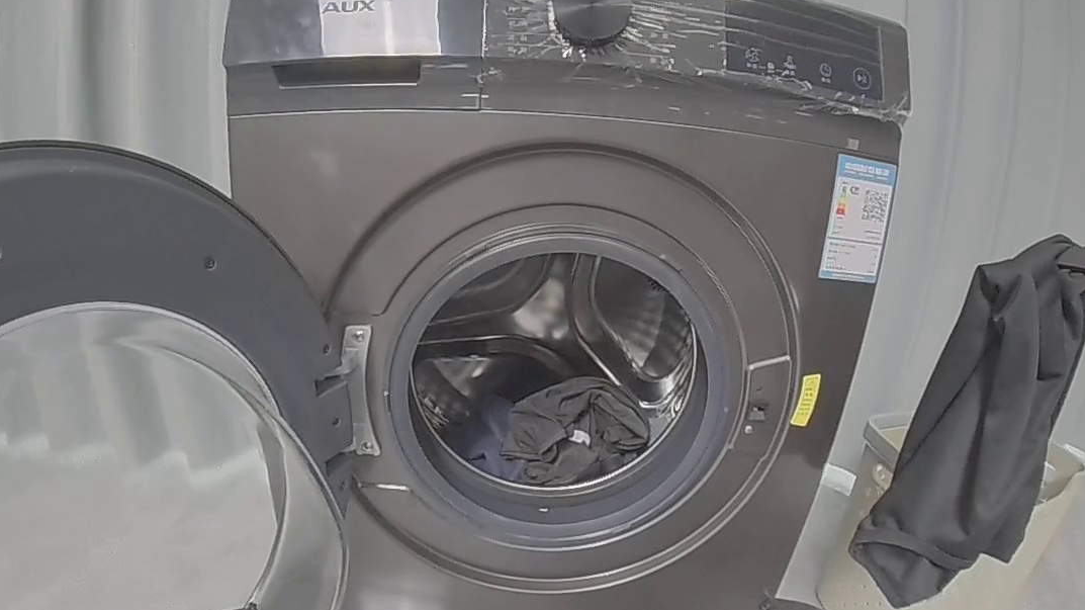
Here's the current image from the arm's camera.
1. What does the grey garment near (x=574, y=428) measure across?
190 mm.
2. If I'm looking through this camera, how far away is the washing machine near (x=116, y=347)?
260 mm.
